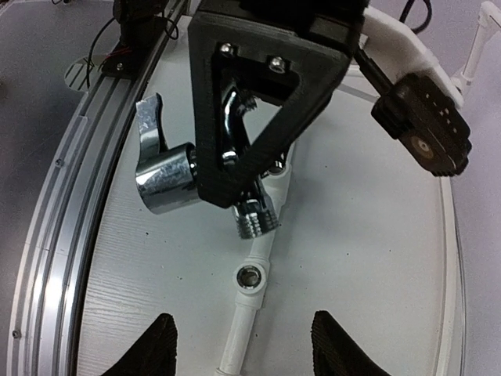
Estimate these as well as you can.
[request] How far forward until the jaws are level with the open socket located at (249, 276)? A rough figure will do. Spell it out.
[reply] Seventeen centimetres
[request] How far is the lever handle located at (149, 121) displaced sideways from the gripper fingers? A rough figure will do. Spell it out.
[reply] Left: five centimetres
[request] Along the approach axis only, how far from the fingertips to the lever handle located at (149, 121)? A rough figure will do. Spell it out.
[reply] Eight centimetres
